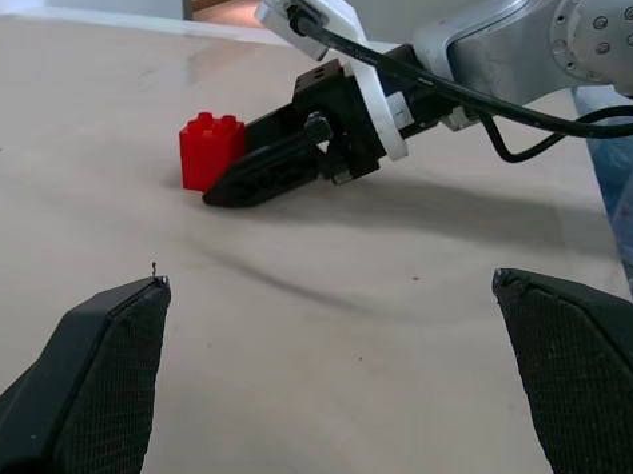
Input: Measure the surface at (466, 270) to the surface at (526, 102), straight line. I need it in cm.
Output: ~9.1 centimeters
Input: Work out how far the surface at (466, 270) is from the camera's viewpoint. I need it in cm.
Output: ~27.9 centimeters
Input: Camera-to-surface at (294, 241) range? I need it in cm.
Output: ~29.4 centimeters
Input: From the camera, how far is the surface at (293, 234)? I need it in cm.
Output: ~29.9 centimeters
